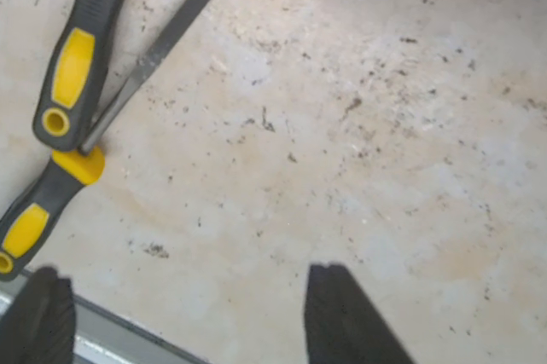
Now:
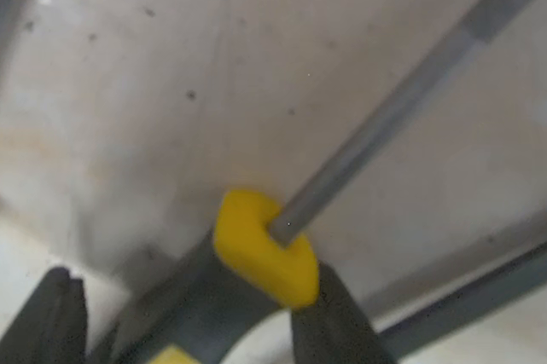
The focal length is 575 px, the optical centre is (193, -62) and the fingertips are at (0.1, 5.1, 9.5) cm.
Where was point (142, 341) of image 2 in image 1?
[59, 40]
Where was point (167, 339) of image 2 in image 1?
[71, 26]
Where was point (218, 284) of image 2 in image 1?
out of view
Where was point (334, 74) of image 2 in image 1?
out of view
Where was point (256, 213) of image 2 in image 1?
out of view
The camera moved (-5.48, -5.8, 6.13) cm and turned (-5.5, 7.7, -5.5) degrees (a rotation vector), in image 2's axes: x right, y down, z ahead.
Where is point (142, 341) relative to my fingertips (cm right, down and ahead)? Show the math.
Same point in image 1: (59, 40)
Lens distortion: small
With the camera's turn undone = (59, 40) rotated by (5.5, -7.7, 5.5) degrees = (-30, -30)
Disparity in y = -30 - 341 = -371 px
Pixels from centre = -30 - (-62) = 32 px
Depth = (focal length × move down - pixels from centre × move ahead) / disparity = (575 × (-5.8) - 32 × 6.13) / (-371) = (-3335 - 196.16) / (-371) = -3531.16 / (-371) = 9.5 cm
Right of the camera ≈ -0.9 cm
Down from the camera ≈ 6.2 cm
From the fingertips = (right, down, depth) - fingertips = (-0.9, 6.2, 9.5) - (0.1, 5.1, 9.5) = (-1.0, 1.1, 0.0) cm
Between the fingers? maybe
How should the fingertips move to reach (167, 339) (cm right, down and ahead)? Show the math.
Same point in image 1: (71, 26)
Lens distortion: small
With the camera's turn undone = (71, 26) rotated by (5.5, -7.7, 5.5) degrees = (-17, -44)
Disparity in y = -44 - 339 = -383 px
Pixels from centre = -44 - (-62) = 18 px
Depth = (focal length × move down - pixels from centre × move ahead) / disparity = (575 × (-5.8) - 18 × 6.13) / (-383) = (-3335 - 110.34) / (-383) = -3445.34 / (-383) = 9.0 cm
Right of the camera ≈ -0.4 cm
Down from the camera ≈ 5.9 cm
From the fingertips = (right, down, depth) - fingertips = (-0.4, 5.9, 9.0) - (0.1, 5.1, 9.5) = (-0.5, 0.8, -0.5) cm
Between the fingers? yes
